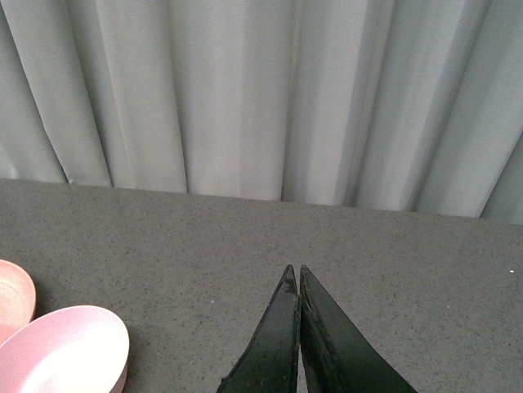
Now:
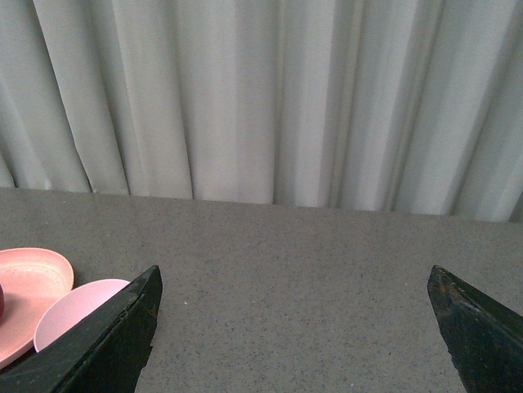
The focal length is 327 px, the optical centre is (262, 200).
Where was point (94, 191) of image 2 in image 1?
[69, 181]
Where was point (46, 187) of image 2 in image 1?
[12, 175]
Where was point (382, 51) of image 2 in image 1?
[425, 18]
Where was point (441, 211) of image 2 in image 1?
[476, 213]
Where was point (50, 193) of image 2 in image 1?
[16, 183]
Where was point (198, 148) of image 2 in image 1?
[195, 134]
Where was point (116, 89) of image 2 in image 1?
[93, 58]
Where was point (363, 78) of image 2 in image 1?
[397, 53]
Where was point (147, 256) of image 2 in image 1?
[132, 267]
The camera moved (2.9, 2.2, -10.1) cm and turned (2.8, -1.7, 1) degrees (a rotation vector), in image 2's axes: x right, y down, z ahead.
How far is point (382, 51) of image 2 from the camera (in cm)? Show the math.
In image 1: (425, 18)
Lens distortion: small
With the camera's turn undone = (425, 18) rotated by (-2.8, 1.7, -1) degrees = (430, 33)
Disparity in x = 430 − 382 = 48 px
Pixels from centre = 430 − 262 = 168 px
Depth = (focal length × move right − pixels from centre × move ahead) ÷ disparity = (327 × 2.9 − 168 × (-10.1)) ÷ 48 = (948.3 − (-1696.8)) ÷ 48 = 2645.1 ÷ 48 = 55.1 cm
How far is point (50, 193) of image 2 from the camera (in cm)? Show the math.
In image 1: (16, 183)
Lens distortion: small
With the camera's turn undone = (16, 183) rotated by (-2.8, 1.7, -1) degrees = (31, 203)
Disparity in x = 31 − 50 = -19 px
Pixels from centre = 31 − 262 = -231 px
Depth = (focal length × move right − pixels from centre × move ahead) ÷ disparity = (327 × 2.9 − (-231) × (-10.1)) ÷ (-19) = (948.3 − 2333.1) ÷ (-19) = -1384.8 ÷ (-19) = 72.9 cm
